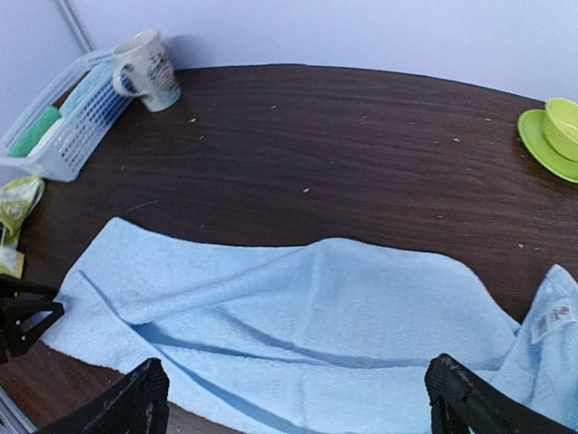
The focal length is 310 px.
Which one is closer to the lens, the surface at x=338, y=117 or the surface at x=535, y=200, in this image?
[A] the surface at x=338, y=117 [B] the surface at x=535, y=200
Answer: [B] the surface at x=535, y=200
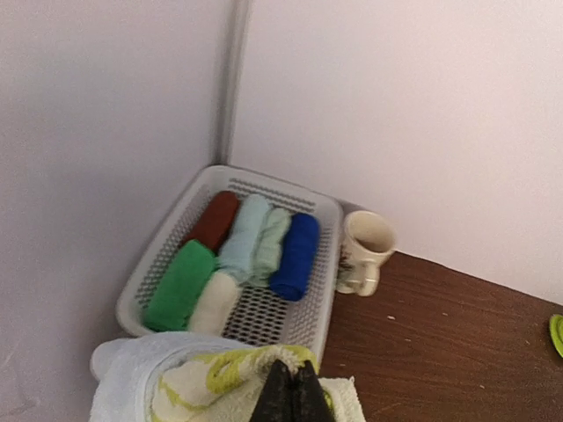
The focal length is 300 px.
Which one is closer to the lens, the surface at x=346, y=71 or the surface at x=137, y=290, in this image?
[A] the surface at x=137, y=290 [B] the surface at x=346, y=71
Answer: [A] the surface at x=137, y=290
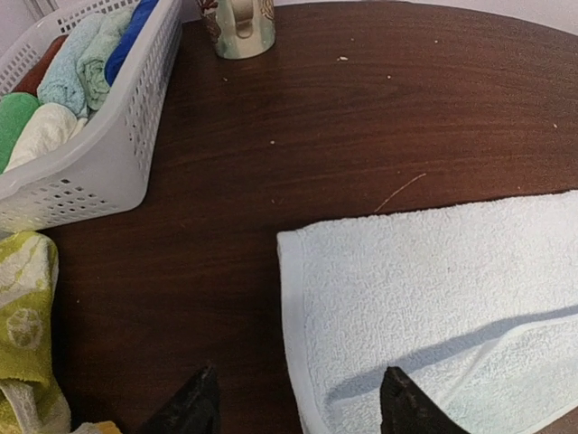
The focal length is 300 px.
Which one is closer to the lens, the surface at x=463, y=36 or the surface at x=352, y=389, in this image?
[A] the surface at x=463, y=36 [B] the surface at x=352, y=389
Answer: [B] the surface at x=352, y=389
